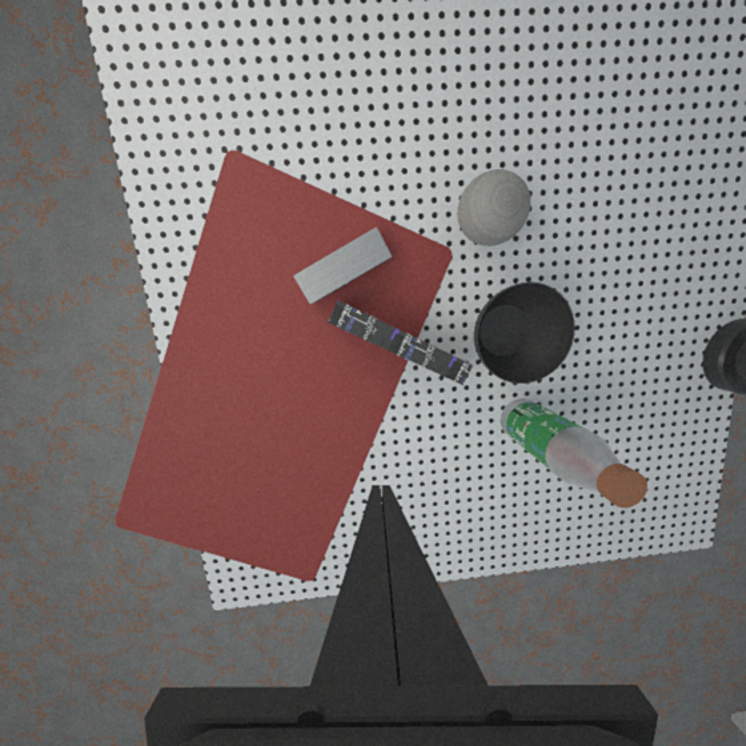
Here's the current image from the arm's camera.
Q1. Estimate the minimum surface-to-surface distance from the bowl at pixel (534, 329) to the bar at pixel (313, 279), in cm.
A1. 10.4 cm.

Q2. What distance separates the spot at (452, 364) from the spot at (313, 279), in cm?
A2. 16.2 cm.

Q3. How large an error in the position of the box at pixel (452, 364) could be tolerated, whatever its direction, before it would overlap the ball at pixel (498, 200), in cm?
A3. 10.9 cm.

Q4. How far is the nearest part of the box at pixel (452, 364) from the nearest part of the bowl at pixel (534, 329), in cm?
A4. 0.9 cm.

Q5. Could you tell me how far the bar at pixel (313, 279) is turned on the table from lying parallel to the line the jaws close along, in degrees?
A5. 30°.

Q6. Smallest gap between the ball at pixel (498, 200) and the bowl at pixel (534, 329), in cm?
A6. 4.2 cm.

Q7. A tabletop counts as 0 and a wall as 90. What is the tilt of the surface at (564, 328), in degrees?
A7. 76°.

